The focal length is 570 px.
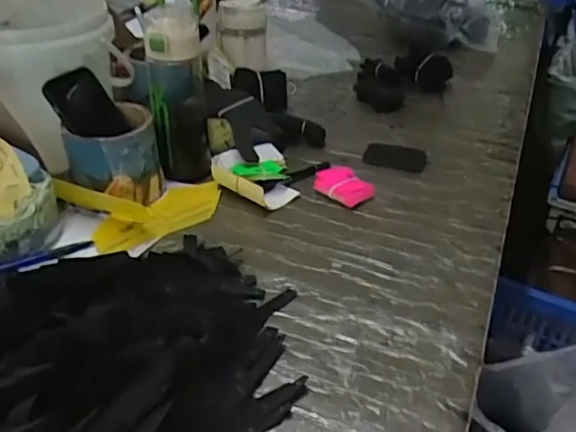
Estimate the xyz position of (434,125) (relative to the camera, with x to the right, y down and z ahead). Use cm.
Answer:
(23.2, -14.3, 90.1)

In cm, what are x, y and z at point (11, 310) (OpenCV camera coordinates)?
(-25.3, 8.7, 52.8)

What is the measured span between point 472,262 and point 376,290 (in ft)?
0.39

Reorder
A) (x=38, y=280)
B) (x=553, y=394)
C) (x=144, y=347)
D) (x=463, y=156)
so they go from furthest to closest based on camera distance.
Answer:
(x=463, y=156)
(x=553, y=394)
(x=38, y=280)
(x=144, y=347)

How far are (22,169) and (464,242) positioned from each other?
49.8cm

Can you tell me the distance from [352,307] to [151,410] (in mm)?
219

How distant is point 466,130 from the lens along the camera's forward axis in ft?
2.93

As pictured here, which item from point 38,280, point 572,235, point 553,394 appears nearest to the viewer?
point 38,280

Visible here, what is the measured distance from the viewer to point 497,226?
2.255 ft

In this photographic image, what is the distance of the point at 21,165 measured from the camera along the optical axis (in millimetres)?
621

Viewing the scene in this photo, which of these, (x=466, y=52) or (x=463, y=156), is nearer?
(x=463, y=156)

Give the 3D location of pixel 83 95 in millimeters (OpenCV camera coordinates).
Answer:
(-251, -149, 706)

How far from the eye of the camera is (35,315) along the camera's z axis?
1.691 ft

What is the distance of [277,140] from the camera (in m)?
0.80

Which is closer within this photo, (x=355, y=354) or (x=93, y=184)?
(x=355, y=354)

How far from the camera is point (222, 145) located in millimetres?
792

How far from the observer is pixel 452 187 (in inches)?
29.91

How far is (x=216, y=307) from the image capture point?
552 mm

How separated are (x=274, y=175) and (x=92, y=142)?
0.22 metres

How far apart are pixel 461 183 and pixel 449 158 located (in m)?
0.07

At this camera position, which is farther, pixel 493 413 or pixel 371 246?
pixel 493 413

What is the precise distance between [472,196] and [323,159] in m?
0.21

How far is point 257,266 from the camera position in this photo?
24.28 inches
